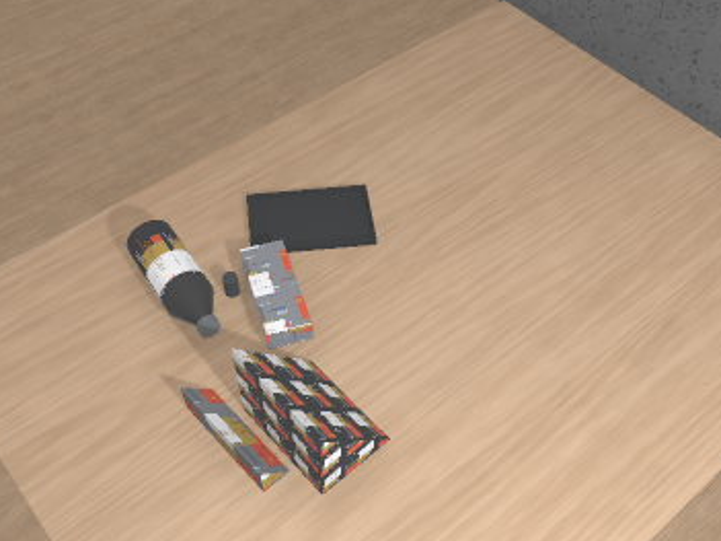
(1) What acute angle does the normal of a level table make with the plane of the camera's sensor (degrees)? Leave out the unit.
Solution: 51
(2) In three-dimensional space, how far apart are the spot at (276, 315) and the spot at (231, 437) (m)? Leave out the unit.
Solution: 0.183
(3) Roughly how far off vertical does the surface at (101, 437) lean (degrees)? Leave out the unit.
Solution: 90
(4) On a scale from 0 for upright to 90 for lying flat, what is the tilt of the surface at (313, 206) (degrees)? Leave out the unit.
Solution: 90
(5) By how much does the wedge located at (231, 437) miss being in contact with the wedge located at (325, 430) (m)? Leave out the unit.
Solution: 0.009
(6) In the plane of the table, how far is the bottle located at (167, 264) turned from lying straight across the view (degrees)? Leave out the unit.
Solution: 56
